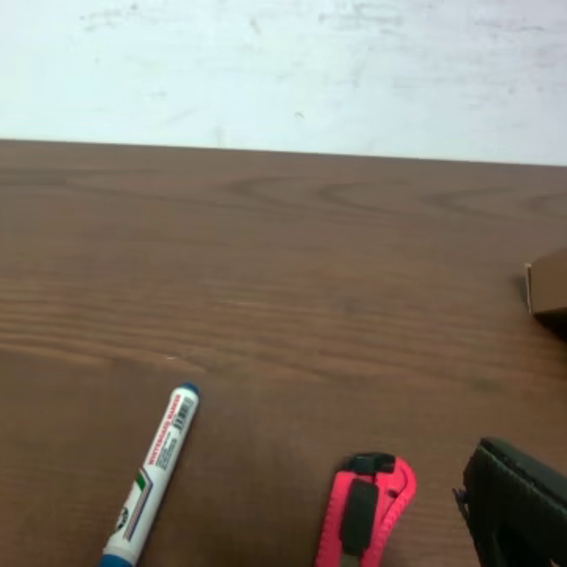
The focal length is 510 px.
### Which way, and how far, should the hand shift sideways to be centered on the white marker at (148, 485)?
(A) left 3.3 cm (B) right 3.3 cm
(A)

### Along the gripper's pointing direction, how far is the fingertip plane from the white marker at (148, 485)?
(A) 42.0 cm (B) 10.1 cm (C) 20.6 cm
(B)

